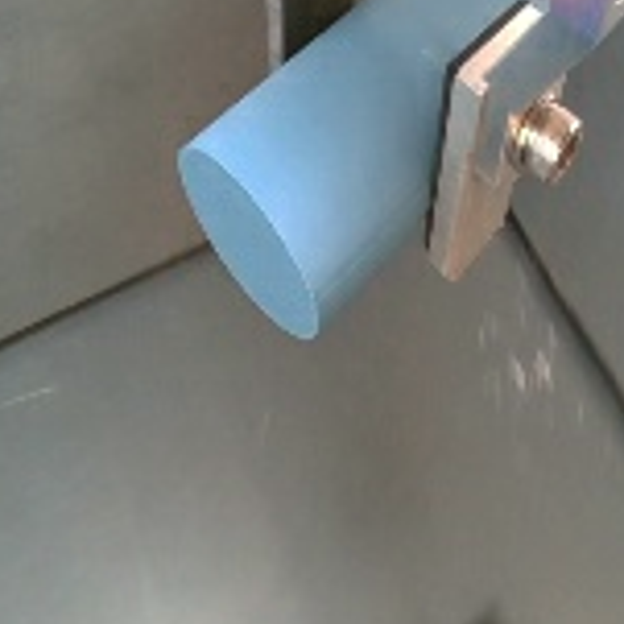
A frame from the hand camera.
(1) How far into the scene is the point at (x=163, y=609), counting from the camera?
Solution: approx. 30.7 centimeters
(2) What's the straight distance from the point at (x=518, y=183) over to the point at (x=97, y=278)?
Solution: approx. 24.7 centimeters
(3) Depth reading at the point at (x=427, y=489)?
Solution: approx. 32.9 centimeters
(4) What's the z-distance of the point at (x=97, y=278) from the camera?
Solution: approx. 36.1 centimeters
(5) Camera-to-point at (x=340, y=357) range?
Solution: approx. 35.7 centimeters
